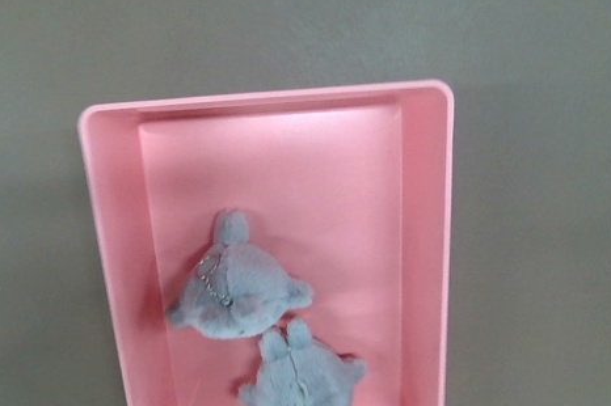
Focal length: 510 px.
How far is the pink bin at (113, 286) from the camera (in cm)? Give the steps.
True size ≈ 24.3 cm
Edge pixels: (111, 312), (447, 287)
Apparent size = √((447 − 111)² + (312 − 287)²) = 337 px
Depth = focal length × true size / apparent size = 510 × 24.3 / 337 = 36.8 cm
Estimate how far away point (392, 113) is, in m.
0.412
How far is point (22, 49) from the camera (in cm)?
40.5
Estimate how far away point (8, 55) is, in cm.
40.7
